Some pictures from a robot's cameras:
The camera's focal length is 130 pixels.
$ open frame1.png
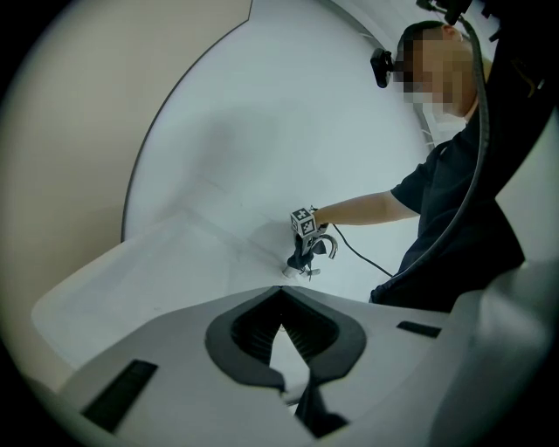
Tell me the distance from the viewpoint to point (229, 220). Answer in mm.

504 millimeters.

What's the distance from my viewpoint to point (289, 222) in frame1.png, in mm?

590 millimeters.

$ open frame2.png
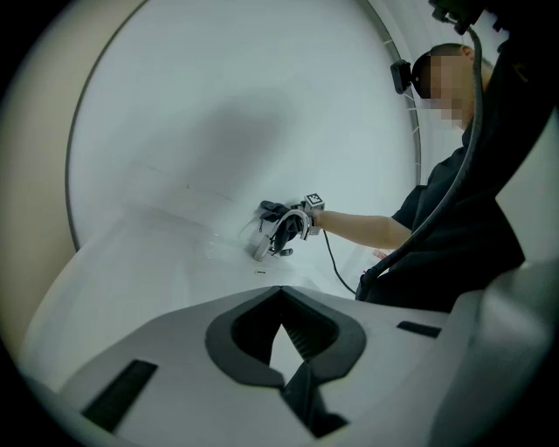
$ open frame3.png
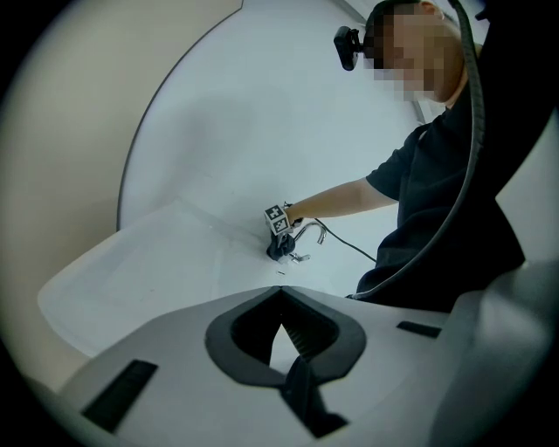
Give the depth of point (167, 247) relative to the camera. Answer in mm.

372 millimeters.

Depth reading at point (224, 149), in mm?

448 millimeters.

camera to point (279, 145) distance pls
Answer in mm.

515 millimeters.

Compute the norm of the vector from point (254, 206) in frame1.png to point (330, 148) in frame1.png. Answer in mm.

452 millimeters.

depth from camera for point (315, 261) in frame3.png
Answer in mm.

783 millimeters.

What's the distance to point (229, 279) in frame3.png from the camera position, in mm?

451 millimeters.

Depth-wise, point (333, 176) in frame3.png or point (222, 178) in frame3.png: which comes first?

Point (222, 178) in frame3.png.

